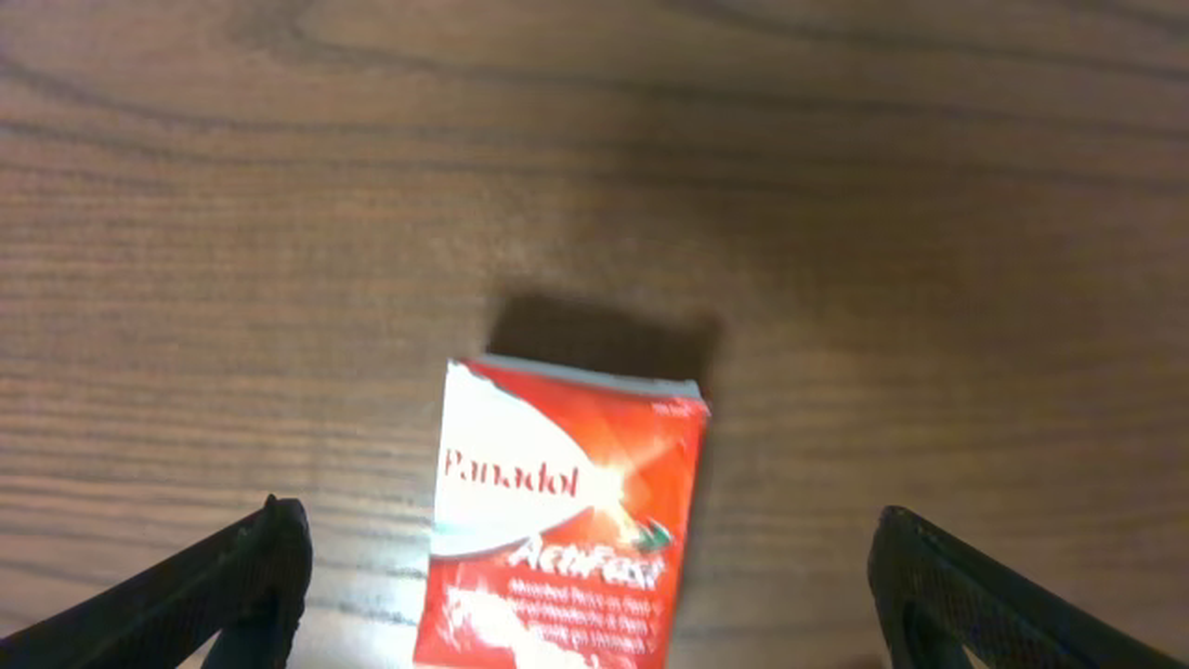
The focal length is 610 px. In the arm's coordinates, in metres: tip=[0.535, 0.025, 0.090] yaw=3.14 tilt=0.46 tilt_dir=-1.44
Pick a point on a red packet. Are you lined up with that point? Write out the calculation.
Red packet: pixel (571, 445)
Where the gripper would land: (605, 470)
Error right in the picture ≈ -0.010 m
Error up in the picture ≈ 0.006 m
Picture right, in the arm's axes = (cos(yaw), sin(yaw)) = (cos(3.14), sin(3.14)) = (-1.000, 0.002)
Picture up, in the arm's axes = (-sin(yaw), cos(yaw)) = (-0.002, -1.000)
Move = error right × picture right + error up × picture up = -0.010 × (-1.000, 0.002) + 0.006 × (-0.002, -1.000) = (0.010, -0.006) m
New position = tip + move = (0.535, 0.025) + (0.010, -0.006) = (0.545, 0.019) m
Length of the move = √(0.010² + (-0.006)²) = 0.012 m
Lined up (within 0.02 m)? 0.012 < 0.02, so yes
